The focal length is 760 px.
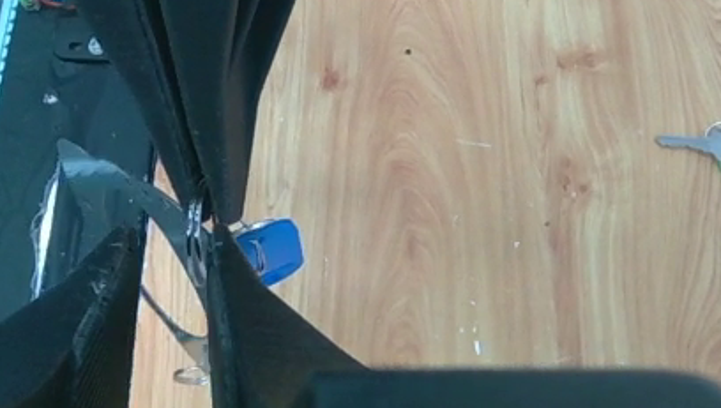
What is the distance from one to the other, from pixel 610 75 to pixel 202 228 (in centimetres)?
45.9

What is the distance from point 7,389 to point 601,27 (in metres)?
0.55

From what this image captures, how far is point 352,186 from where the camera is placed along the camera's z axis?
514 millimetres

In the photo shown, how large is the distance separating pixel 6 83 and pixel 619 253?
0.43 metres

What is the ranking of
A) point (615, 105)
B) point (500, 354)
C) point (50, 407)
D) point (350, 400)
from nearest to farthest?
point (350, 400), point (50, 407), point (500, 354), point (615, 105)

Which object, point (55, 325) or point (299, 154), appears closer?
point (55, 325)

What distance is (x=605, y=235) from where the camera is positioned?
1.706 feet

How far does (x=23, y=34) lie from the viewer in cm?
52.0

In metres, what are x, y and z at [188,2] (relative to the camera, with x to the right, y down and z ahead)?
(-0.028, -0.033, 0.120)

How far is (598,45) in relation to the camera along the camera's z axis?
558mm

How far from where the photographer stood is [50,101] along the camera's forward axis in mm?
507

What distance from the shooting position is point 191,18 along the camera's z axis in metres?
0.12

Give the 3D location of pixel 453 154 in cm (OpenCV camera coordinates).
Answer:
(5.9, -3.4, 52.7)

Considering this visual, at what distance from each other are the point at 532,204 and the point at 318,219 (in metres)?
0.14

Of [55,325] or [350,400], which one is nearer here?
[350,400]

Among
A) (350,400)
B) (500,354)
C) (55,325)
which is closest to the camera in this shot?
(350,400)

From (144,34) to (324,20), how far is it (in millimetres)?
435

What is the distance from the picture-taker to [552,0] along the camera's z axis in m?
0.56

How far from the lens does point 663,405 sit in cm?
3.7

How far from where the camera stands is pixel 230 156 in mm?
149

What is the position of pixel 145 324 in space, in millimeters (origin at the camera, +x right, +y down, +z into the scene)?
(-137, 77, 477)

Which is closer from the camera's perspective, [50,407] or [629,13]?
[50,407]

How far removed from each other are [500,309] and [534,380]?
0.47 metres
